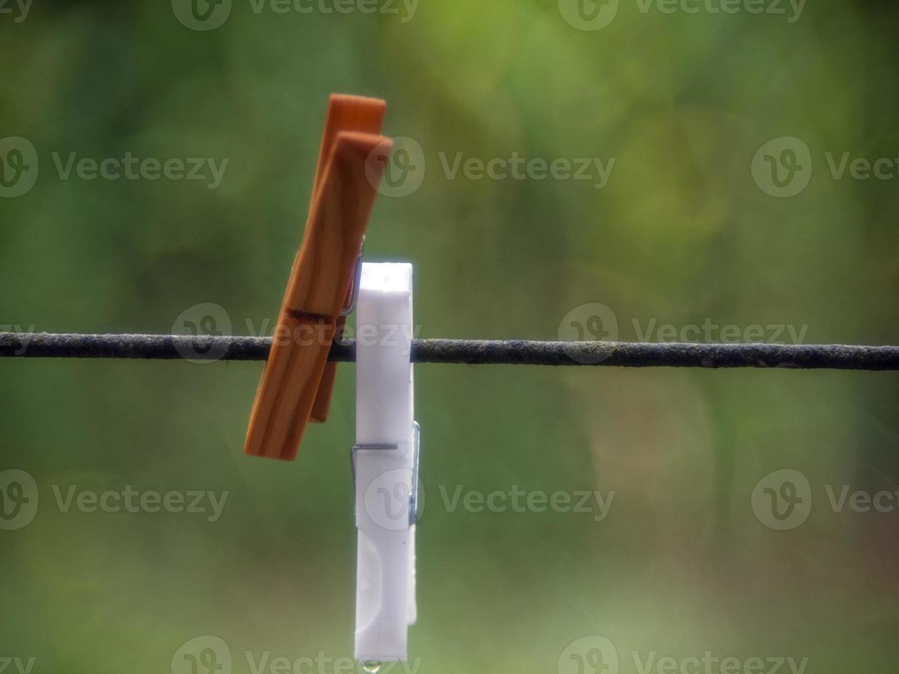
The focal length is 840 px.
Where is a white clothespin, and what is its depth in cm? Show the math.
Location: (384, 464)
Opposite edges: (374, 670), (384, 263)
Size in pixels = sqrt((384 - 374)**2 + (670 - 263)**2) = 407 px
True size ~ 7.8 cm
Distance = focal length * true size / size in pixels = 840 * 7.8 / 407 = 16.1 cm
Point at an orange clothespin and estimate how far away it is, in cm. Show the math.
Location: (319, 281)
Opposite edges: (274, 457), (364, 98)
Size in pixels = sqrt((364 - 274)**2 + (457 - 98)**2) = 370 px
True size ~ 6.5 cm
Distance = focal length * true size / size in pixels = 840 * 6.5 / 370 = 14.8 cm
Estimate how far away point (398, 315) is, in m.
0.16
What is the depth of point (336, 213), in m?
0.14
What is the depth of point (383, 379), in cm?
16.0
